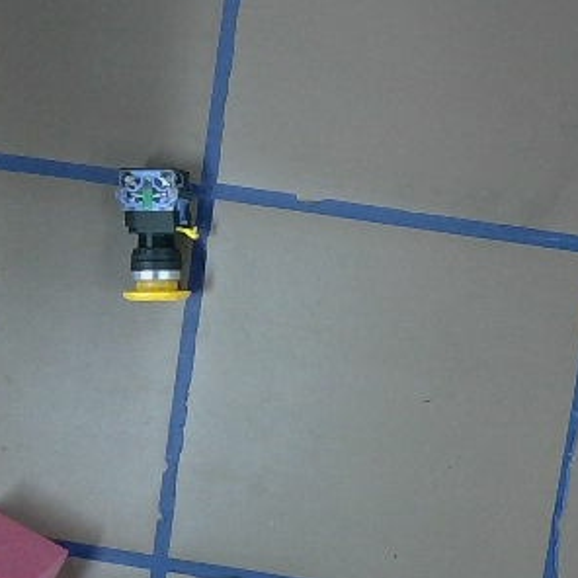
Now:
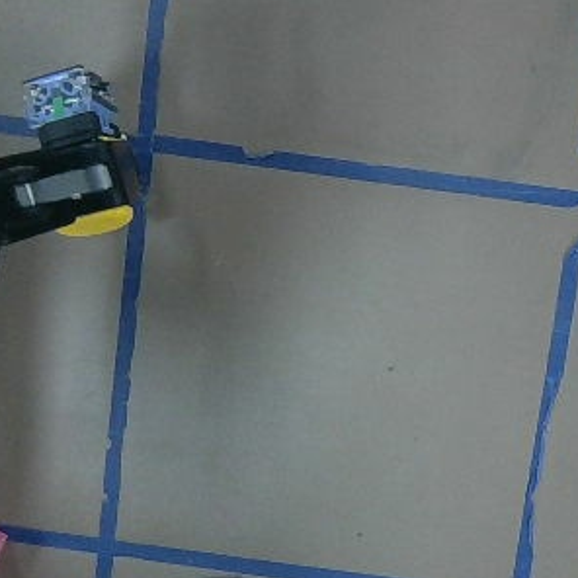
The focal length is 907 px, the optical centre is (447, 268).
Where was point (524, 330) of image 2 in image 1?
[551, 367]
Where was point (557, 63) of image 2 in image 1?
out of view
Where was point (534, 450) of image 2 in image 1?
[560, 479]
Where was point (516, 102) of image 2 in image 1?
[546, 157]
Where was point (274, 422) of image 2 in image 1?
[318, 449]
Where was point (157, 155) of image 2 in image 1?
[218, 201]
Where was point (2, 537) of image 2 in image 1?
[64, 553]
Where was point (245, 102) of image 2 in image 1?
[299, 155]
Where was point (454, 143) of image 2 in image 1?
[488, 194]
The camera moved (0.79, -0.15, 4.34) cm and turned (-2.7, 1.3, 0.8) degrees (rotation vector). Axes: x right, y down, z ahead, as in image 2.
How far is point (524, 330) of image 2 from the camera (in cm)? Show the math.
In image 1: (551, 367)
Lens distortion: small
With the camera's turn undone = (551, 367) rotated by (2.7, -1.3, -0.8) degrees = (531, 322)
Shift in y = 322 - 330 = -8 px, too small to triangulate
Estimated depth ≈ 50.8 cm
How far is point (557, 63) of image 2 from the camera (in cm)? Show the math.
In image 1: out of view, so can't triangulate
Estimated depth ≈ 49.1 cm
